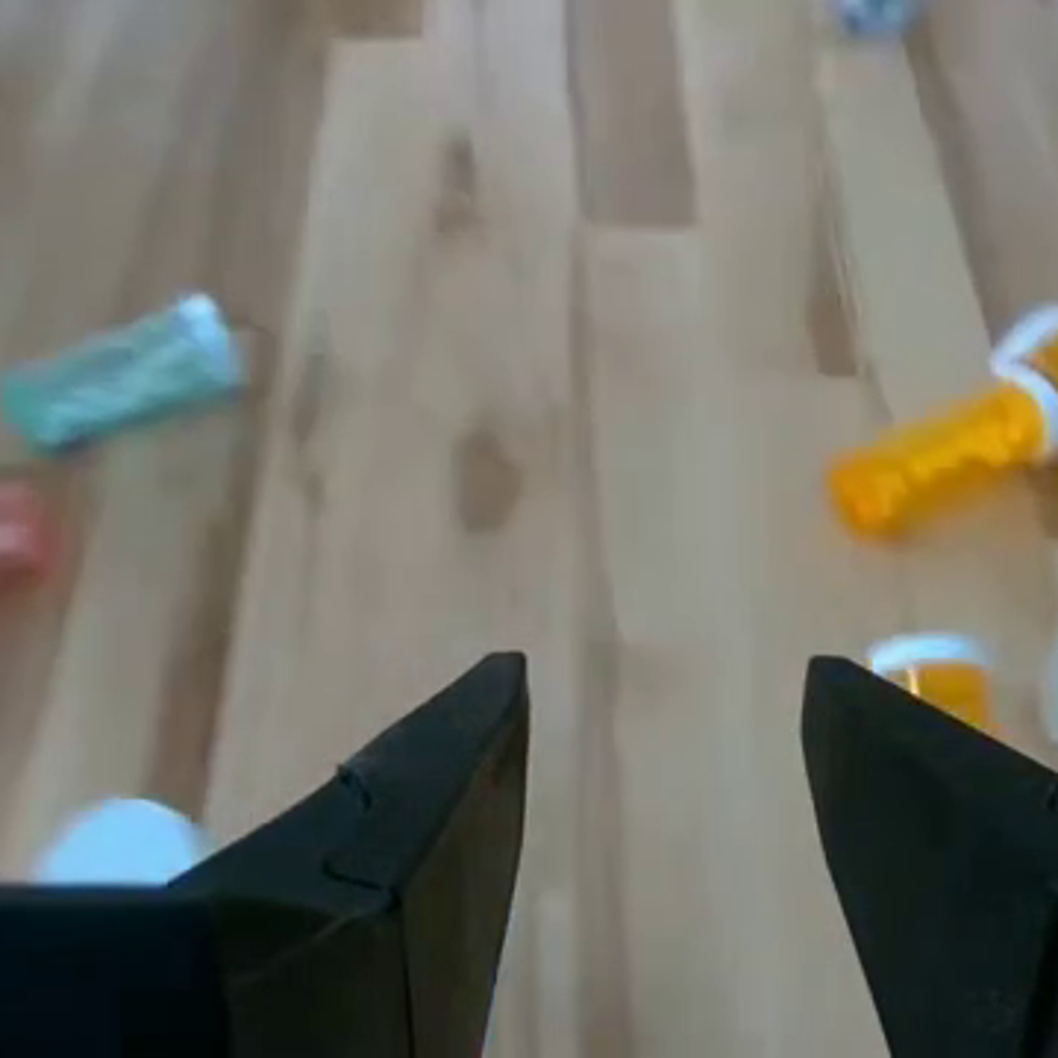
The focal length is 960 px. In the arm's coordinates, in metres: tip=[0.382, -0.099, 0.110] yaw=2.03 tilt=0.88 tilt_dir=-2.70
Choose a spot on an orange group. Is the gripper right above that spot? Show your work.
Orange group: at (941, 456)
Spot straight below the gripper: (637, 898)
Gap right in the image ≈ 0.085 m
Gap up in the image ≈ 0.111 m
Image right, in the arm's axes = (cos(yaw), sin(yaw)) = (cos(2.03), sin(2.03)) = (-0.443, 0.896)
Image up, in the arm's axes = (-sin(yaw), cos(yaw)) = (-0.896, -0.443)
Move = gap right × image right + gap up × image up = 0.085 × (-0.443, 0.896) + 0.111 × (-0.896, -0.443) = (-0.137, 0.027) m
Goal = tip + move = (0.382, -0.099) + (-0.137, 0.027) = (0.245, -0.072) m
Distance to move = √((-0.137)² + 0.027²) = 0.140 m
Lined up (within 0.02 m)? 0.140 ≥ 0.02, so no
